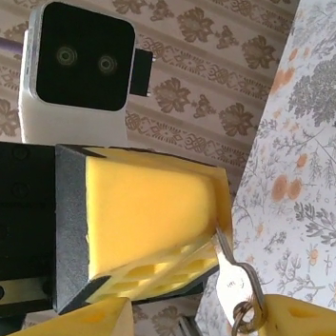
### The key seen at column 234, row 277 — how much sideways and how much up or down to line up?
right by 0.009 m; up by 0.010 m

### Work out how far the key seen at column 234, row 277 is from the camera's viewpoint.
about 0.090 m

